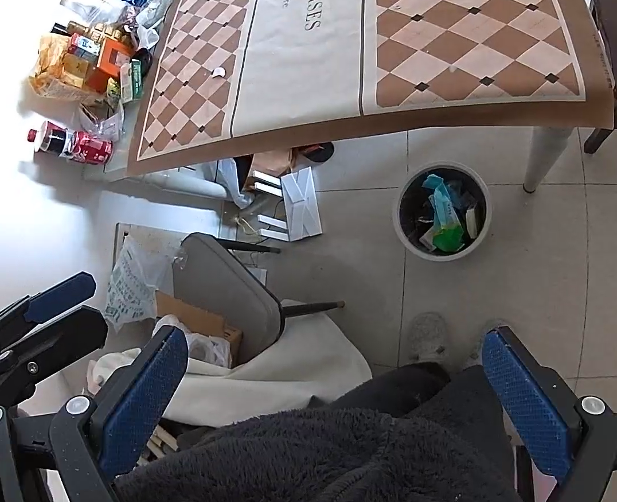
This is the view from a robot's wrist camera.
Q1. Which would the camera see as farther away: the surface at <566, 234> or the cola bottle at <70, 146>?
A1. the surface at <566, 234>

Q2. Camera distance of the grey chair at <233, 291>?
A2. 37.3 in

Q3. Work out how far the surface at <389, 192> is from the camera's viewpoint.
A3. 47.3 in

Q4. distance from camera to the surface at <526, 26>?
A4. 13.6 in

